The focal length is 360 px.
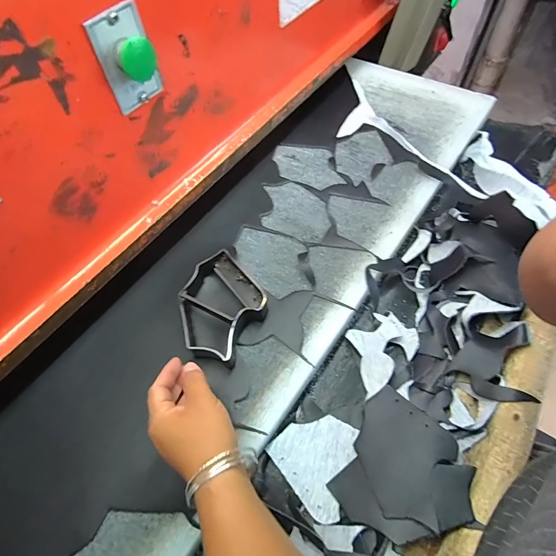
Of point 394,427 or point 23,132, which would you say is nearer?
point 23,132

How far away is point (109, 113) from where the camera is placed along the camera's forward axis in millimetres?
376

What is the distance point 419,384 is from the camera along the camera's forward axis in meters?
0.426

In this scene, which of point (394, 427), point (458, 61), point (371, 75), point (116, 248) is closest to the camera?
point (394, 427)

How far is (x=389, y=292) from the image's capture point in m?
0.514

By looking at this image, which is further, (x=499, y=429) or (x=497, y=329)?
(x=497, y=329)

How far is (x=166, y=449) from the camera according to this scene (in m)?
0.305

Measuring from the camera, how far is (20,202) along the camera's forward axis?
0.344 meters

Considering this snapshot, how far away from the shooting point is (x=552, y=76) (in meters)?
1.650

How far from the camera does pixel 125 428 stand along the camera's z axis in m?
0.409

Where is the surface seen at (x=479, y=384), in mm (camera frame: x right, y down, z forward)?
(230, 121, 407)

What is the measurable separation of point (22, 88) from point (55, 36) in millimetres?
53

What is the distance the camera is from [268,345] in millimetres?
449

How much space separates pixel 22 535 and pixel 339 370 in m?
0.372

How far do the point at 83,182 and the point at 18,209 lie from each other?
0.071m

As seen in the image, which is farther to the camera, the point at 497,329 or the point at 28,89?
the point at 497,329

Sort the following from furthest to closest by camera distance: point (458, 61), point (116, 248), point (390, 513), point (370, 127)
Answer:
point (458, 61) > point (370, 127) > point (116, 248) > point (390, 513)

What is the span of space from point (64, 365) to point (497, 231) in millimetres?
618

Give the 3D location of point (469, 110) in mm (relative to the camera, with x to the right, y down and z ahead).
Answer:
(372, -325, 694)

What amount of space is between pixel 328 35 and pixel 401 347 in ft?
2.296

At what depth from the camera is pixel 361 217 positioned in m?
0.557

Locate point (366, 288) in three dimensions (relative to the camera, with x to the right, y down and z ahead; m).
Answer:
(0.119, 0.014, 0.485)

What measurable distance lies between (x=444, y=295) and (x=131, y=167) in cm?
44.3
